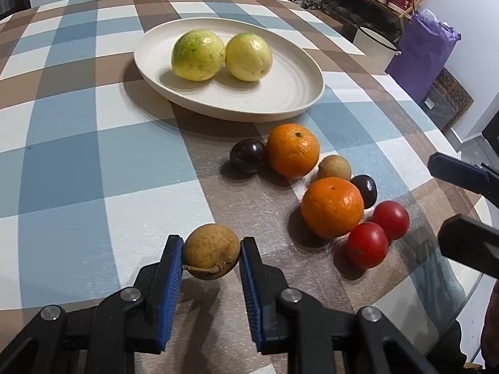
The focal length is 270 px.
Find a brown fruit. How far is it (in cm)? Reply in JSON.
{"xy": [211, 257], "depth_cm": 10.7}
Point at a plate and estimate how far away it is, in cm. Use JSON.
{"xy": [288, 94], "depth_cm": 25.7}
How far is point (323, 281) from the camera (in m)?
0.15
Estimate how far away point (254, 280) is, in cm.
9.0
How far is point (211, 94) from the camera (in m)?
0.24
